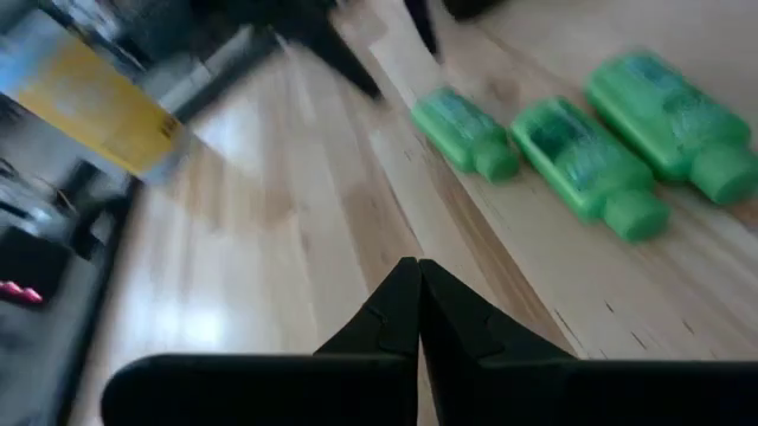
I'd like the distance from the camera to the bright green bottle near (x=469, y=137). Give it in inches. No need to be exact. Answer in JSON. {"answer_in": 9}
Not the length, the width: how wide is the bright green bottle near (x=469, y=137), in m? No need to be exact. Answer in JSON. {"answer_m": 0.04}
